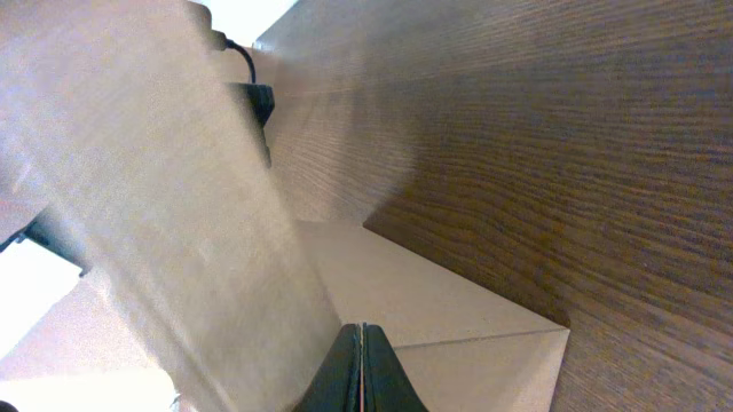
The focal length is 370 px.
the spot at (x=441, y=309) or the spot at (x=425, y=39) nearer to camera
The spot at (x=441, y=309)

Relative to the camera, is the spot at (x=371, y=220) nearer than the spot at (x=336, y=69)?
Yes

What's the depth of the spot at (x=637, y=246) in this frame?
133 mm

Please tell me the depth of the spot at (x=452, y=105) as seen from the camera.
230 mm

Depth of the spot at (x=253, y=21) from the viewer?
727 mm

